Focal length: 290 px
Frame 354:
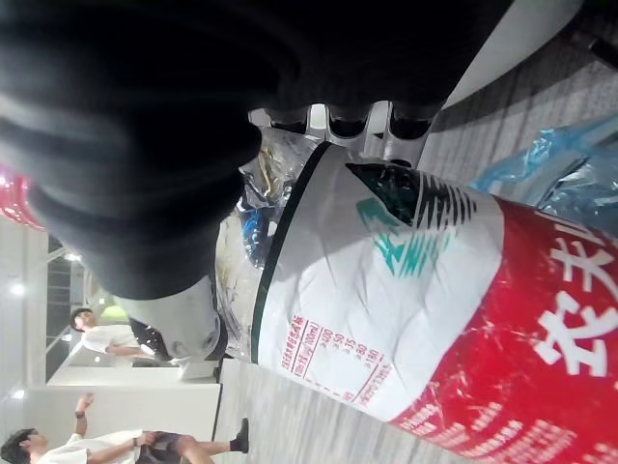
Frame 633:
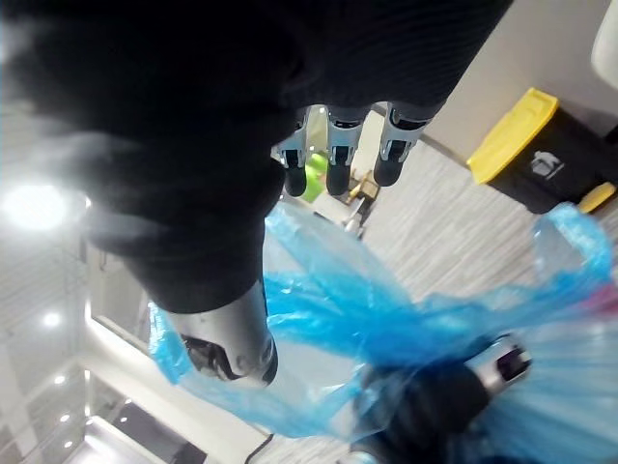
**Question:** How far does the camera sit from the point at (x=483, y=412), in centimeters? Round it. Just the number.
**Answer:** 18

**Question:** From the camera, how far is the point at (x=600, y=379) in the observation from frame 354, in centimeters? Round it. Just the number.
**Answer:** 7

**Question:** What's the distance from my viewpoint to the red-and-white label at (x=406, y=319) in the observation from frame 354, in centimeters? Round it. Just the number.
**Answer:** 8

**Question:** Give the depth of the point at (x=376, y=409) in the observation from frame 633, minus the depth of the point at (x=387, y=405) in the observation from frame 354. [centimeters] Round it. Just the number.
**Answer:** 10

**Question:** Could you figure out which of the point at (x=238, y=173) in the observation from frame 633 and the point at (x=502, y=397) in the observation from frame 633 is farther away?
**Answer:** point at (x=502, y=397) in the observation from frame 633

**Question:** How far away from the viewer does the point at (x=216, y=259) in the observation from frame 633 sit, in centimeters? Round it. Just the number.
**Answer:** 5

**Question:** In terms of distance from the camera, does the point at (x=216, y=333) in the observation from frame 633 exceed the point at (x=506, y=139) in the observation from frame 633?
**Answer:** no

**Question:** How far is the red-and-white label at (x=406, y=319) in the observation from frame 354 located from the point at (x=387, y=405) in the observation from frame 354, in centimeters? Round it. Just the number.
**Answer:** 3

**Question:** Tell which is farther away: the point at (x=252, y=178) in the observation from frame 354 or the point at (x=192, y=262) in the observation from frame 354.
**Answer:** point at (x=252, y=178) in the observation from frame 354

